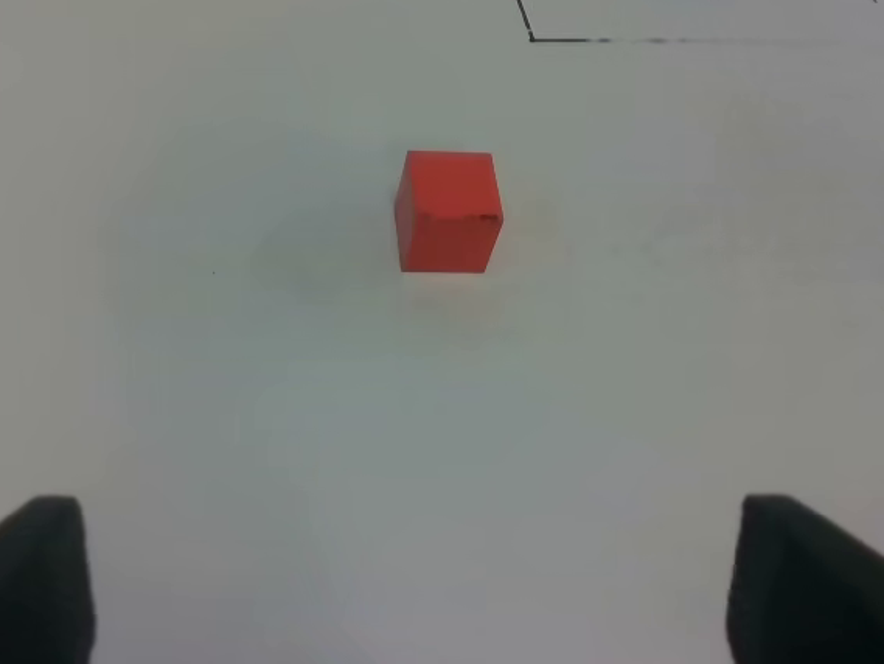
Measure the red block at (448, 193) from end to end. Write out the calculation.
Real size ≈ 5.4 cm
Edge pixels: (447, 270), (450, 152)
Size in the image = √((450 - 447)² + (270 - 152)²) = 118 px
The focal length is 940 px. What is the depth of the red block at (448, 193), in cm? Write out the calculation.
Depth = focal length · real size / size in the image = 940 · 5.4 / 118 = 43.0 cm
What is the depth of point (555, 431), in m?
0.399
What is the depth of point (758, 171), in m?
0.503
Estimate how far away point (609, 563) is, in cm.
36.8
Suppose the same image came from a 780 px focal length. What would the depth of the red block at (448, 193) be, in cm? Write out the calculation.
Depth = focal length · real size / size in the image = 780 · 5.4 / 118 = 35.7 cm
